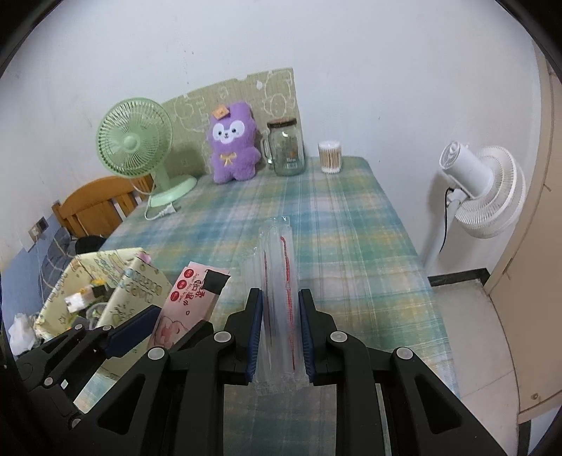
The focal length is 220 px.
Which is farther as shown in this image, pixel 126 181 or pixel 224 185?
pixel 126 181

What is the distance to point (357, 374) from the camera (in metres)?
0.056

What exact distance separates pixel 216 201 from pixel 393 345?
17.89 inches

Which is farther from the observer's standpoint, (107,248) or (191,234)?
(107,248)

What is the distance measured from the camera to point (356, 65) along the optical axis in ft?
1.330

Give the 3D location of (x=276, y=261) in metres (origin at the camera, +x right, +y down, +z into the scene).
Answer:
(-0.001, 0.012, 0.126)

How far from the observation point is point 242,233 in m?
0.373

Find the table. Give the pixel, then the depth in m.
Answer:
(351,228), 0.332 m

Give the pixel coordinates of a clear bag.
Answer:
(279, 281)

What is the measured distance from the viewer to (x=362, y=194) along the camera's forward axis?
0.406m

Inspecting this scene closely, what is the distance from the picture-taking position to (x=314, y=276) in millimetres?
273

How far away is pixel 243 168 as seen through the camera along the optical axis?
0.535 metres

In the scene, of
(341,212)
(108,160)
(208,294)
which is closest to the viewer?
(208,294)

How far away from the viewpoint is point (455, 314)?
2.637 ft

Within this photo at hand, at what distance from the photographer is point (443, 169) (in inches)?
16.93

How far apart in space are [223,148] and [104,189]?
0.638m

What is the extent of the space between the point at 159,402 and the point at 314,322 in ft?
0.231

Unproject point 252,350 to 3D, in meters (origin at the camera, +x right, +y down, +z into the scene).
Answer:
(-0.010, 0.042, 0.075)

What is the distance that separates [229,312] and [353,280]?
15.8 centimetres
